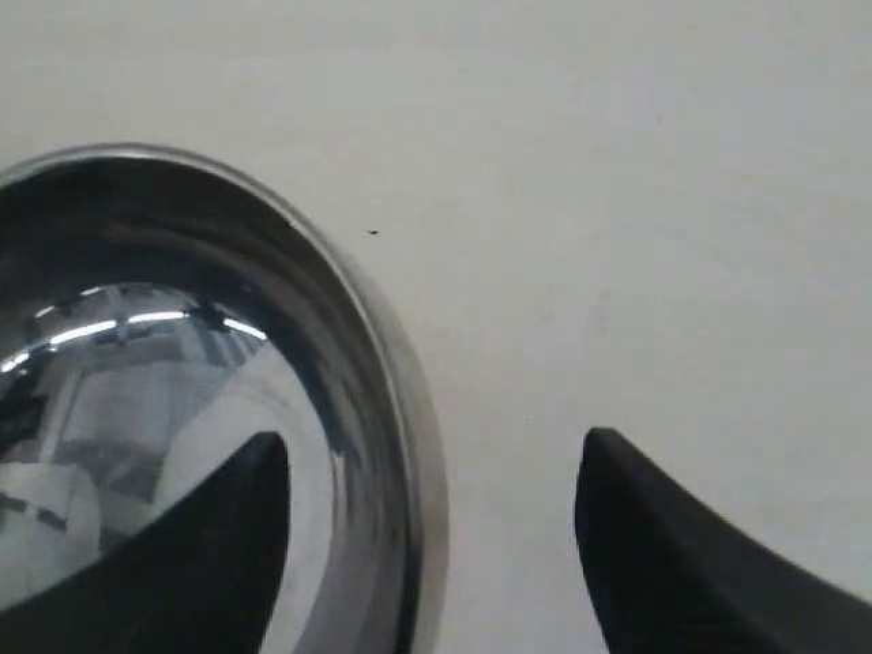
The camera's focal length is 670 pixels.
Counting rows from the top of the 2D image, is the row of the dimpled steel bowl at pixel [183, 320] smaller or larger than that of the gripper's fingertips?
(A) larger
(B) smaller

B

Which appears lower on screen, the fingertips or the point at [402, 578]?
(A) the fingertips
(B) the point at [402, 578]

B

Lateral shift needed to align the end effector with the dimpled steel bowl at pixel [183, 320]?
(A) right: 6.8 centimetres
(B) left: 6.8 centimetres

B

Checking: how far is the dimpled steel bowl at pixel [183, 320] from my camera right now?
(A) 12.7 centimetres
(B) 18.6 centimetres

B

